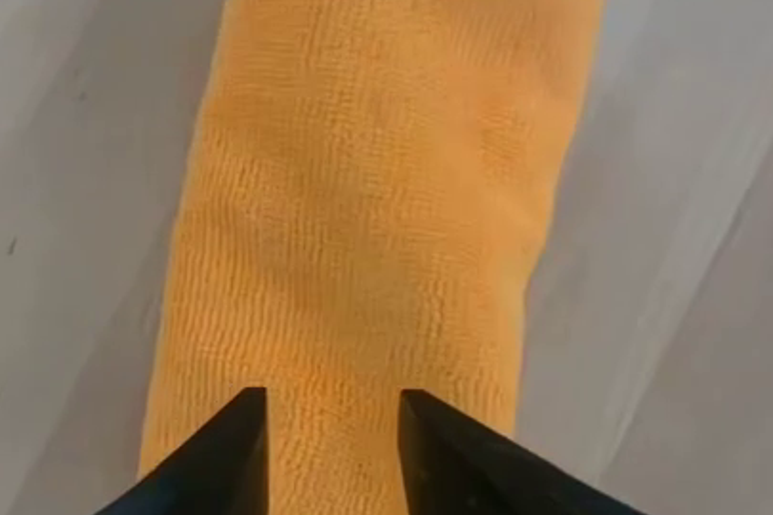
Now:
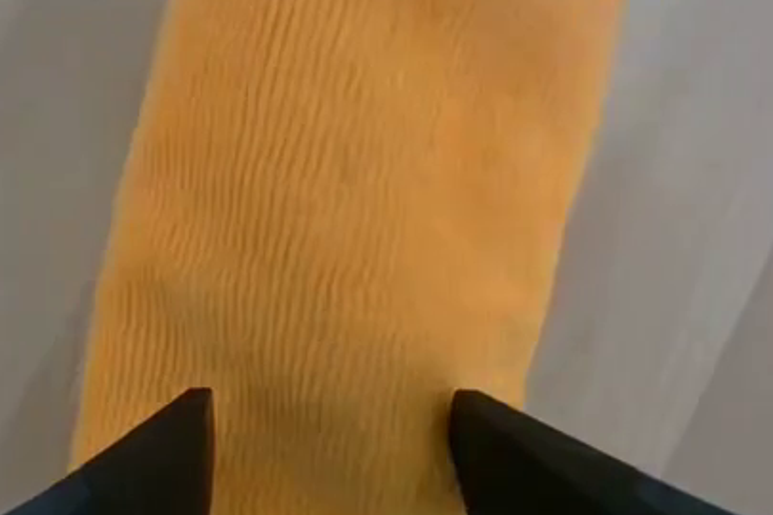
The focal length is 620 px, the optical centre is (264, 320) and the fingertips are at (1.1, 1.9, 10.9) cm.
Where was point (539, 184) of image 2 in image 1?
[538, 131]
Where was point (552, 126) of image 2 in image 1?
[549, 82]
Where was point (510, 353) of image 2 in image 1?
[516, 265]
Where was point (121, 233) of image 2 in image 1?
[196, 178]
